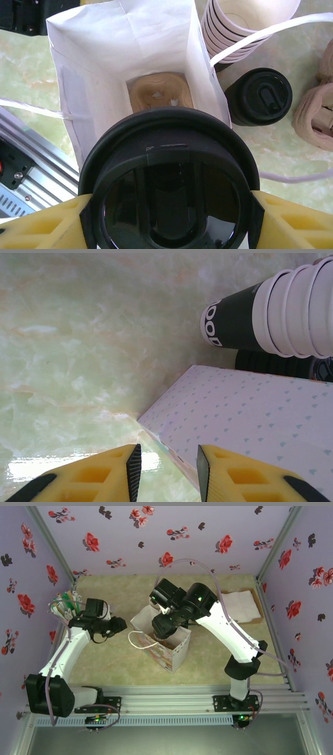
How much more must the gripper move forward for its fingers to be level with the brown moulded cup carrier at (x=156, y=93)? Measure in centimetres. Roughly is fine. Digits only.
31
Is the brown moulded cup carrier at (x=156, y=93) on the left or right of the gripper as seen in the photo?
left
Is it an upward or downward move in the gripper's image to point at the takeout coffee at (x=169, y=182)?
up
